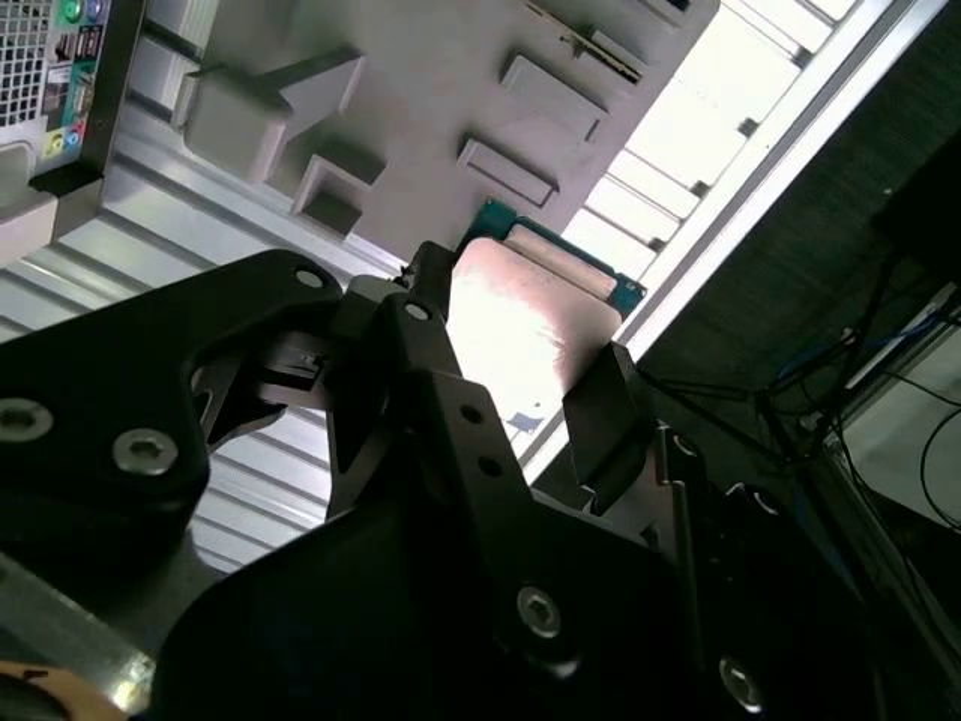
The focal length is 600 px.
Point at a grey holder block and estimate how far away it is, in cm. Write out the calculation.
Pixel: (499, 171)
Edge pixels: (465, 150), (547, 200)
Size in pixels = sqrt((547 - 465)**2 + (200 - 150)**2) = 96 px
Actual size ~ 5.3 cm
Depth = focal length * actual size / size in pixels = 600 * 5.3 / 96 = 33.1 cm
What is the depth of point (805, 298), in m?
1.25
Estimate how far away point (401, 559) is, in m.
0.07
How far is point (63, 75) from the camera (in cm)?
28.8
